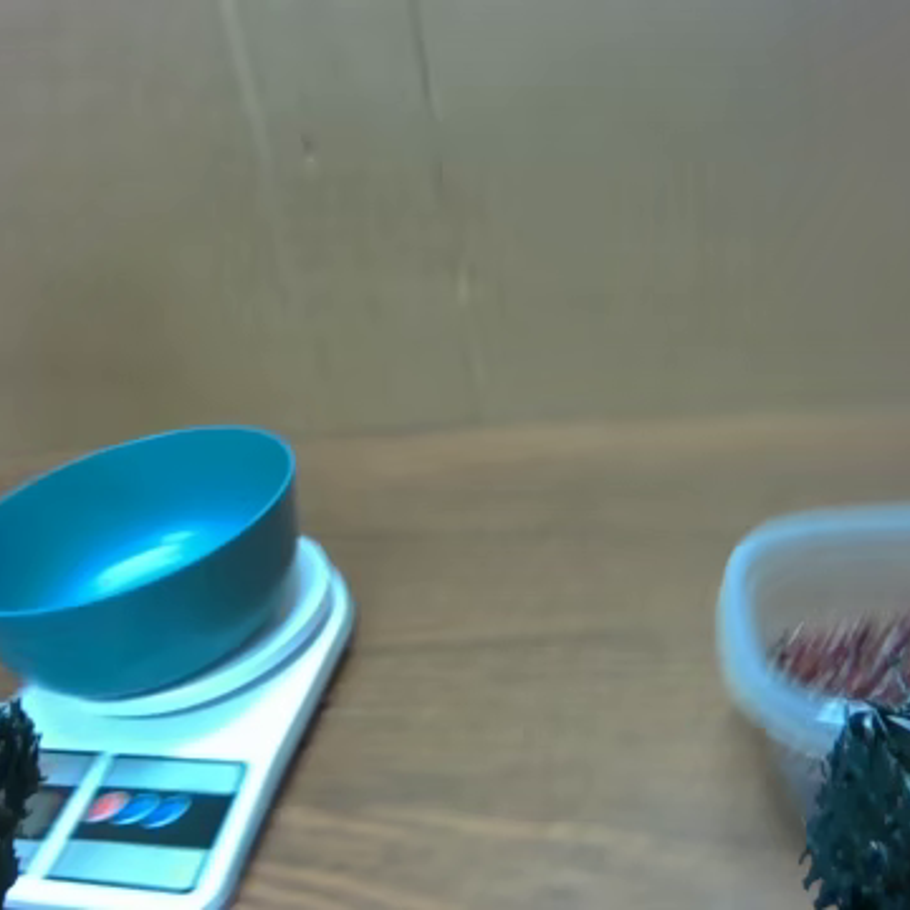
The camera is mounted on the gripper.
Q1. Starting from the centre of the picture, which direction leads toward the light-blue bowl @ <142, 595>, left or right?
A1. Left.

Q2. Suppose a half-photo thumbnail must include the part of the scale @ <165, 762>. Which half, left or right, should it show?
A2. Left.

